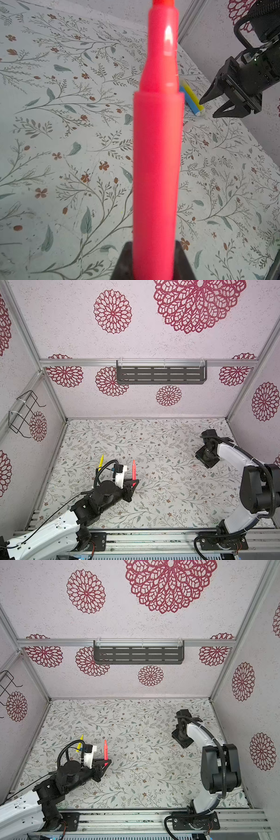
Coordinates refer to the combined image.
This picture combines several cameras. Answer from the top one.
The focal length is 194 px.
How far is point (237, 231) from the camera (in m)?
0.37
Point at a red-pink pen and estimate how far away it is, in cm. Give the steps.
Location: (156, 149)
Edges: (133, 148), (181, 148)
Apparent size = 181 - 133 = 48 px
True size: about 1.5 cm
Depth = focal length * true size / apparent size = 194 * 1.5 / 48 = 6.1 cm
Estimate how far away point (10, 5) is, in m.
0.42
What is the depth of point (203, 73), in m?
0.81
